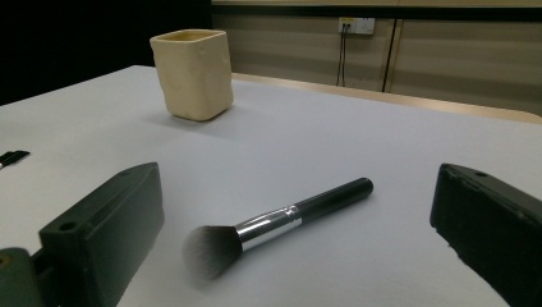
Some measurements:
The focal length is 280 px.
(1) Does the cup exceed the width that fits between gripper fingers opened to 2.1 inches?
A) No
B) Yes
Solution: B) Yes
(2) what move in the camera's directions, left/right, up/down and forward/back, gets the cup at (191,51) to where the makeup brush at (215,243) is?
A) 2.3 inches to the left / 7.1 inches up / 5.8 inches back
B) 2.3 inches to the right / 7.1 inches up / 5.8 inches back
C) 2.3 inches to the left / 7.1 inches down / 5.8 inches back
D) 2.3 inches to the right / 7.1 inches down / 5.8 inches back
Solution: D) 2.3 inches to the right / 7.1 inches down / 5.8 inches back
